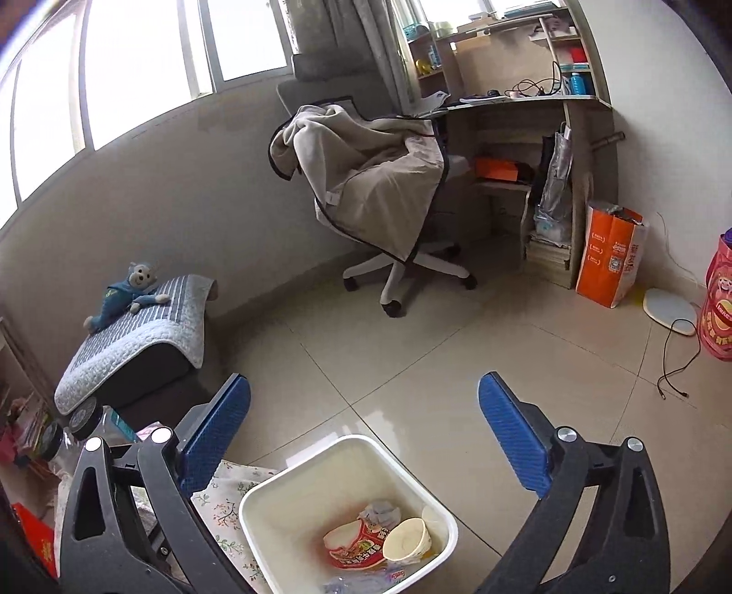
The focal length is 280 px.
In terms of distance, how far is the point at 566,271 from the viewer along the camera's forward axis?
873mm

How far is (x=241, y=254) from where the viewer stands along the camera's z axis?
1.177 m

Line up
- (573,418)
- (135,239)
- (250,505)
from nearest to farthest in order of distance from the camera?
(250,505)
(573,418)
(135,239)

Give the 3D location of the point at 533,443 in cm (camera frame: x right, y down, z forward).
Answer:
(4.9, 4.3, 6.5)

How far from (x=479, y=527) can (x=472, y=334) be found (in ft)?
1.933

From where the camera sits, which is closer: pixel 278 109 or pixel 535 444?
pixel 535 444

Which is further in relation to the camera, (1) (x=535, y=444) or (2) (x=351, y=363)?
(2) (x=351, y=363)

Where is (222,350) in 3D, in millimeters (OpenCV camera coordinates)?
(-630, 227, 1108)

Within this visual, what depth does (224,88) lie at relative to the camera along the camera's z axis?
2.814 ft

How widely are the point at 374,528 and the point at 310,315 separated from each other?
36.02 inches

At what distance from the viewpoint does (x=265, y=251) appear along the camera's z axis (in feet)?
4.042

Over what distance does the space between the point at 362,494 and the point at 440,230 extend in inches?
50.04

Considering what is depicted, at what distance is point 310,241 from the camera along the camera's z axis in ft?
4.379

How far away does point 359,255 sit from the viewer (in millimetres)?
1479

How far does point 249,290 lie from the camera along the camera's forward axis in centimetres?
124.6

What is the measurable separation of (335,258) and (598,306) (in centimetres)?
121.8

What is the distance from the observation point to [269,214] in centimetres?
118.5
